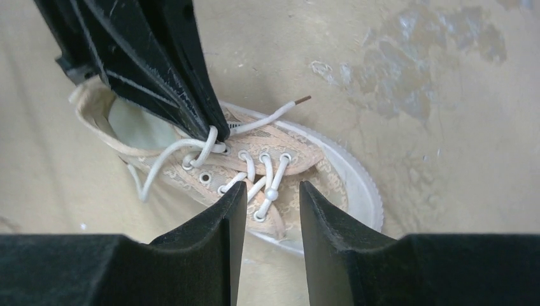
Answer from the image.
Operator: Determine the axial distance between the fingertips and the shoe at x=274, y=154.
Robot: 47 millimeters forward.
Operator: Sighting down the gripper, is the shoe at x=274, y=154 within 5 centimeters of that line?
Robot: yes
